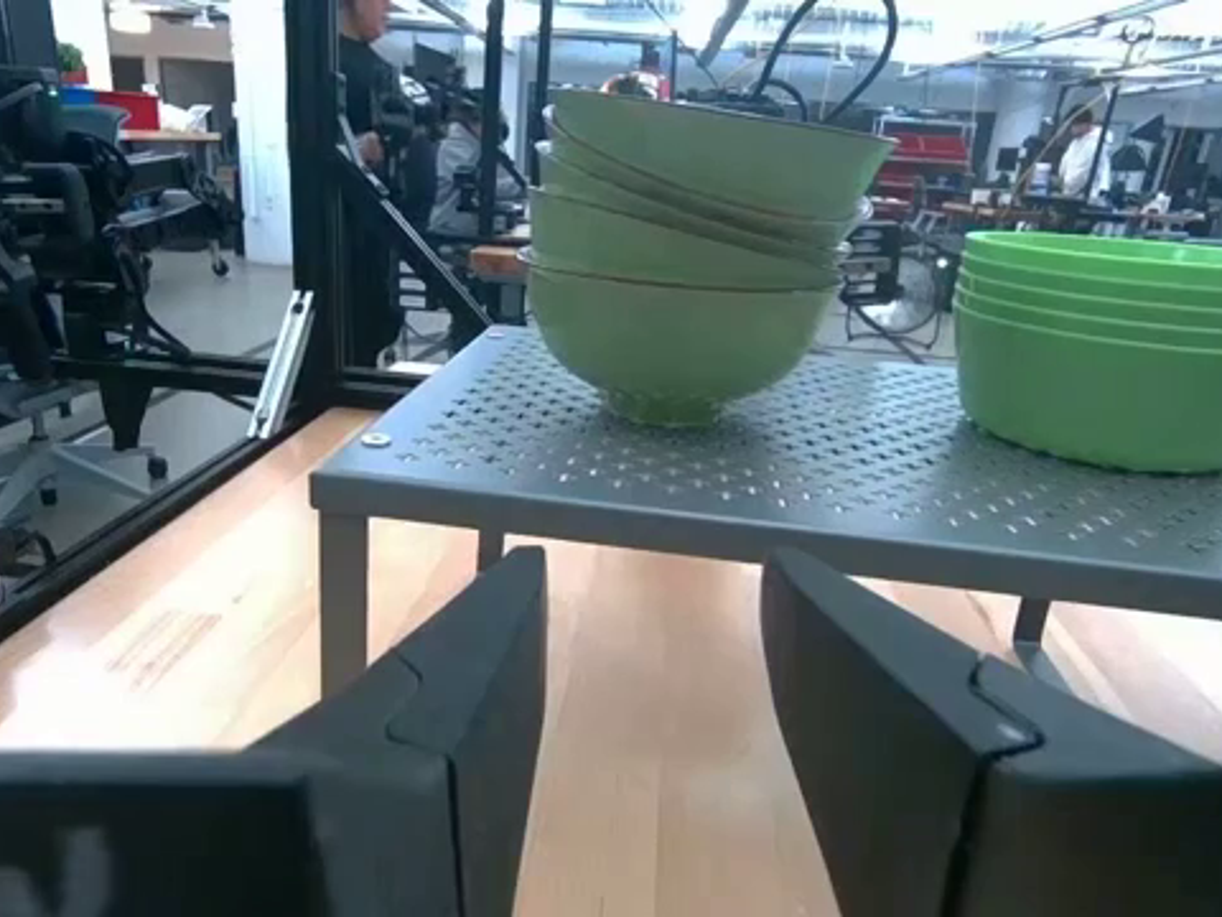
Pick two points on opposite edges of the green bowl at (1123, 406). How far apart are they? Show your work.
Physical span ≈ 4.3 cm
Opposite edges: (1126, 467), (1140, 345)
Span in pixels = √((1140 − 1126)² + (467 − 345)²) = 123 px
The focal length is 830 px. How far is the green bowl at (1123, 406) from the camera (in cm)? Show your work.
Distance from the camera = focal length × physical span / span in pixels = 830 × 4.3 / 123 = 29.0 cm
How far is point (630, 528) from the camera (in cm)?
23.1
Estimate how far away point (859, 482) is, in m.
0.263
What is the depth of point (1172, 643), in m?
0.491
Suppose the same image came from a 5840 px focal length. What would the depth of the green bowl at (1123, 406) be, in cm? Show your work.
Distance from the camera = focal length × physical span / span in pixels = 5840 × 4.3 / 123 = 204.2 cm
